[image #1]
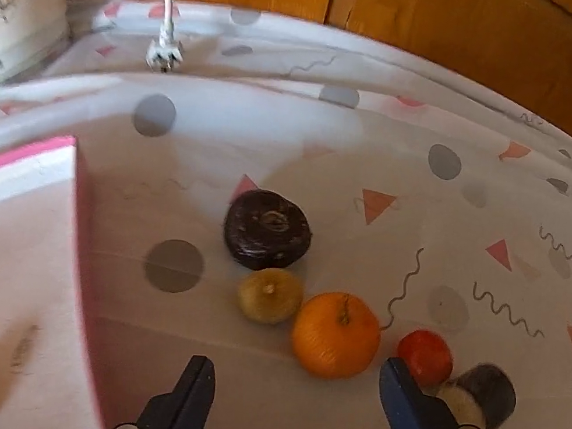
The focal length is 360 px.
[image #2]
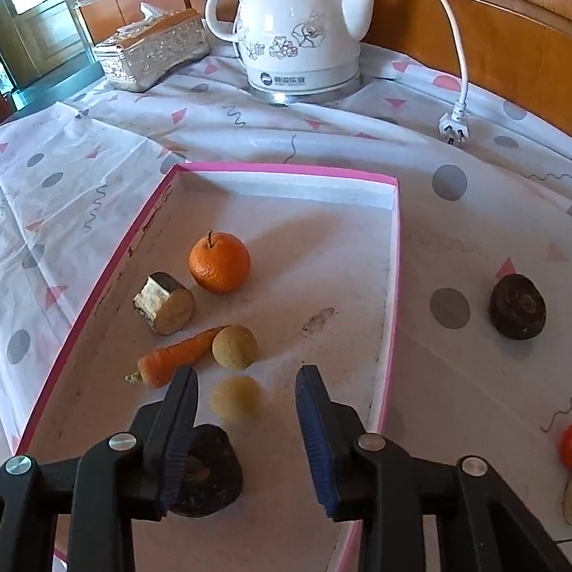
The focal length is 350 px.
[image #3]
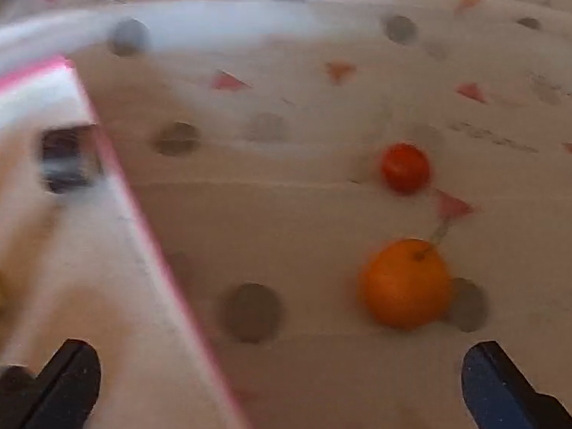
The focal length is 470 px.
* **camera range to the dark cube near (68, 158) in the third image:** 0.22 m
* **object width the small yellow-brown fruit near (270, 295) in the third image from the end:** 0.03 m
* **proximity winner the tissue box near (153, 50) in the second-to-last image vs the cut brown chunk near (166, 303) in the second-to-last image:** the cut brown chunk
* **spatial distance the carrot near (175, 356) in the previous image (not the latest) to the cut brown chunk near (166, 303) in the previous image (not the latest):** 0.03 m
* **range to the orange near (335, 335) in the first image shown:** 0.14 m
